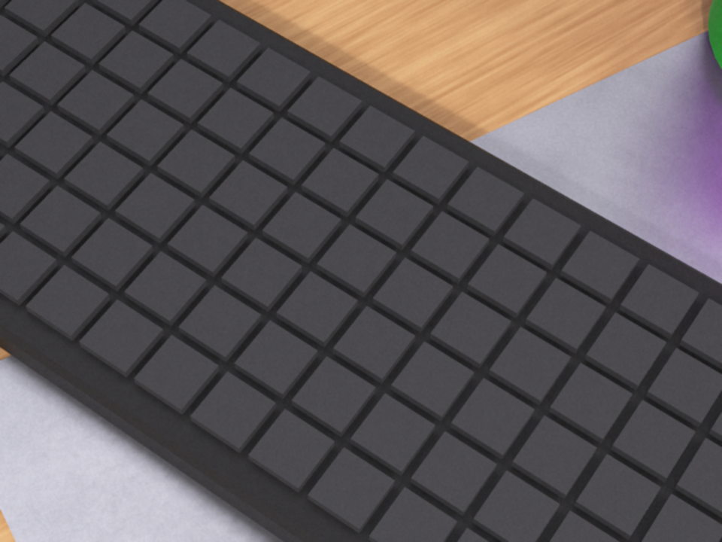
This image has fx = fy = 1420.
Seen from the camera, the spot at (568, 31) lies further off than the spot at (308, 404) by about 3.5 in.
Between the spot at (274, 38) and the spot at (383, 473), the object deeper in the scene is the spot at (274, 38).
The camera sees the spot at (60, 156) at a depth of 16.3 in.
Along the camera's viewing axis, the spot at (358, 121) is 16.6 in out.
